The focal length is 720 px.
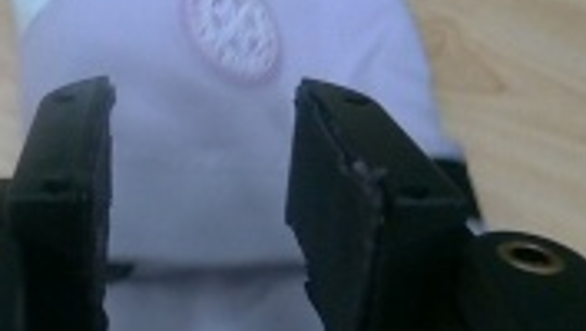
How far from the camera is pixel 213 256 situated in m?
0.121

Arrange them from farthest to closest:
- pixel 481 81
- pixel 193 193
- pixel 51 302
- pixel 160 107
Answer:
1. pixel 481 81
2. pixel 160 107
3. pixel 193 193
4. pixel 51 302

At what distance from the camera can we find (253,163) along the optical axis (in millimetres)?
153

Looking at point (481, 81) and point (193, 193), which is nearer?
point (193, 193)

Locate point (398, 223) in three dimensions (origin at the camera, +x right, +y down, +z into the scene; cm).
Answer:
(0.9, 0.5, 7.3)

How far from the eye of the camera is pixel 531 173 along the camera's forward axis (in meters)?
0.214

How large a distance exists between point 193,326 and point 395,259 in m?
0.054

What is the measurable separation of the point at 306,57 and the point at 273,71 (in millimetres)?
13

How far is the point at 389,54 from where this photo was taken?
18.6cm

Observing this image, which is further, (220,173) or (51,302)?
(220,173)

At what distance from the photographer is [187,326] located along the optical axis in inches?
4.66

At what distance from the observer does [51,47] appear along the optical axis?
0.529ft

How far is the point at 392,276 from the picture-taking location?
2.95 inches

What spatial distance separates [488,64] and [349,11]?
2.34 inches

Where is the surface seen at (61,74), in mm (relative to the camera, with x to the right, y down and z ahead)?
(-53, -21, 159)

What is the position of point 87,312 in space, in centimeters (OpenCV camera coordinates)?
(-2.0, 1.5, 7.0)

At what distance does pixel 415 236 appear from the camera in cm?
7.4

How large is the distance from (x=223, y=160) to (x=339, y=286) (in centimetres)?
7.1

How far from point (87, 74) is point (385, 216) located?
0.341 ft

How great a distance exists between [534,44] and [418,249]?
17.8 cm

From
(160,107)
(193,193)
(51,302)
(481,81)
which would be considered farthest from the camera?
(481,81)

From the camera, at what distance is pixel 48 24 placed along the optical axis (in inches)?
6.42
